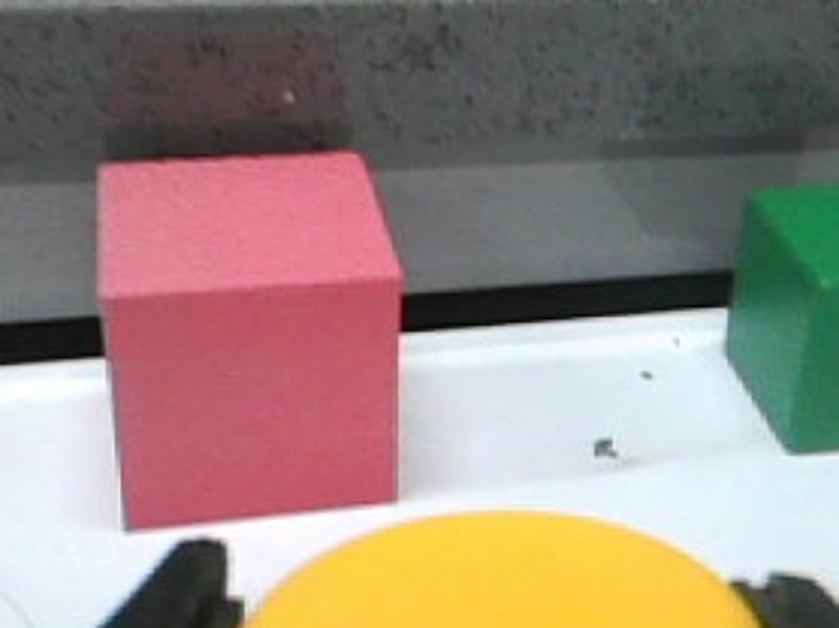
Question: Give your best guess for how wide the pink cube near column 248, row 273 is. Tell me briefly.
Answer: The pink cube near column 248, row 273 measures 5.7 centimeters across.

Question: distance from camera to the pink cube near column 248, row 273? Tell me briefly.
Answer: Looking through the camera, the pink cube near column 248, row 273 is about 29.4 centimeters away.

